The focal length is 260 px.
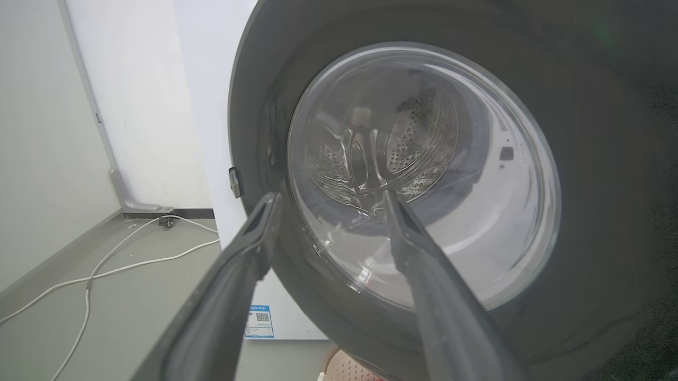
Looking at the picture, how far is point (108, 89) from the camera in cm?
93.6

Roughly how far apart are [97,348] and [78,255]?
47.0 cm

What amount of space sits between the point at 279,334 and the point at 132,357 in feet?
1.211

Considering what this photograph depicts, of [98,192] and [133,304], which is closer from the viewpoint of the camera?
[133,304]

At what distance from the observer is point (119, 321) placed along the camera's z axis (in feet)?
2.264

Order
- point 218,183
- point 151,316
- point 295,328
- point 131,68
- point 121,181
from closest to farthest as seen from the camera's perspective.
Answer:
point 218,183 → point 295,328 → point 151,316 → point 131,68 → point 121,181

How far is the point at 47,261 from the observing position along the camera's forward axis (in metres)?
0.794

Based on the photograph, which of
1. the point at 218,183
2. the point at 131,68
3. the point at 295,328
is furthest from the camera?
the point at 131,68

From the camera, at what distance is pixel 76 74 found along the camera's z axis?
881 mm

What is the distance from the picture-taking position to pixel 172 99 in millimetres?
957

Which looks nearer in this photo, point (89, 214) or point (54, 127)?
point (54, 127)

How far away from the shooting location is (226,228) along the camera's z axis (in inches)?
18.59

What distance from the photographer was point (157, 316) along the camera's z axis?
0.709 m

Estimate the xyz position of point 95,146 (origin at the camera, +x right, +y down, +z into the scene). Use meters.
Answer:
(-0.933, -0.148, 0.973)

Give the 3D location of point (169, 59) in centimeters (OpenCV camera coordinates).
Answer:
(-59.0, -44.2, 89.9)

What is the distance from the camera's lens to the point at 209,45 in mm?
352

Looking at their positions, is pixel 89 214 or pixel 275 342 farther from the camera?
pixel 89 214

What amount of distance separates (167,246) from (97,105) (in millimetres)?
606

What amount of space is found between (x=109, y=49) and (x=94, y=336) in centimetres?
92.5

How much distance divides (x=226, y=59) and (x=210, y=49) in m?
0.024

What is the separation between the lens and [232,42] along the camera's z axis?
351 millimetres

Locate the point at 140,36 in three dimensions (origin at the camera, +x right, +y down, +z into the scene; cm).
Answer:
(-67.7, -51.2, 86.6)

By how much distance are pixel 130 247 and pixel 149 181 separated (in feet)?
0.917
